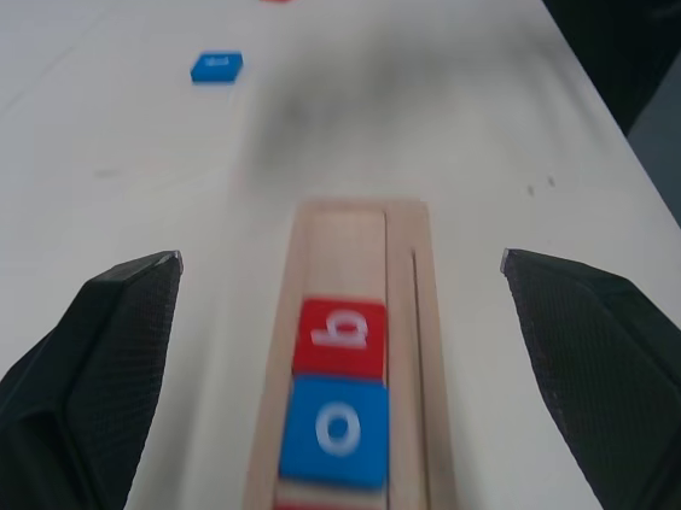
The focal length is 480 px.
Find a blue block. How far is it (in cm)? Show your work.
Pixel: (217, 65)
Endpoints: (192, 67), (240, 67)
Size in pixels = 240 - 192 = 48 px
Physical size ≈ 3.4 cm
Depth = focal length × physical size / size in pixels = 480 × 3.4 / 48 = 34.0 cm
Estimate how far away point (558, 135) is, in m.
0.256
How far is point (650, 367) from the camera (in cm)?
6.1
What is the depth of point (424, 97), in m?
0.293
